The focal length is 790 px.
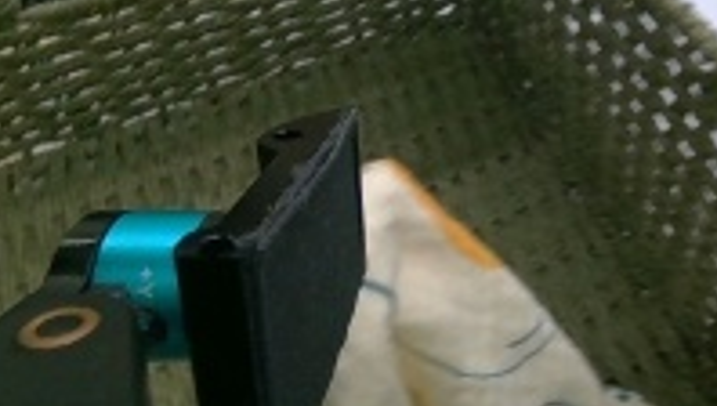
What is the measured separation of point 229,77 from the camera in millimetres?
349

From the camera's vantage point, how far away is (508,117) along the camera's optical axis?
320mm

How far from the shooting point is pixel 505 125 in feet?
1.041

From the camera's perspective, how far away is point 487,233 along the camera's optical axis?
28.8 cm

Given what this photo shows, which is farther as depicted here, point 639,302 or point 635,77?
point 639,302

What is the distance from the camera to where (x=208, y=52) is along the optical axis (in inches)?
13.28

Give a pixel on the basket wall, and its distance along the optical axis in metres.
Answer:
(548, 56), 0.274 metres

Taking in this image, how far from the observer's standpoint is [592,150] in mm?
266

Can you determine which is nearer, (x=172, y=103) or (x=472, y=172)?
(x=472, y=172)

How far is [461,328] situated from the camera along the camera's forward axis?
0.148 metres

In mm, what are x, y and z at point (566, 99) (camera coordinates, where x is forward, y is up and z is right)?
(271, 37, 74)

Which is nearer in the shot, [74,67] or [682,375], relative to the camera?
[682,375]

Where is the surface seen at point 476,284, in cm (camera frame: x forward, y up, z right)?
(15.1, -1.6, 2.3)

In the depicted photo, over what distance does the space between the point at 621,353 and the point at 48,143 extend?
24.0 centimetres

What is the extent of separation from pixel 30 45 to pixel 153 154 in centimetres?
6.0

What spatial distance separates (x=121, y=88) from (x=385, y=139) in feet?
0.353

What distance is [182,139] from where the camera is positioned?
1.126ft

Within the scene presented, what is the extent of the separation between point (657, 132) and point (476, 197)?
0.319 feet
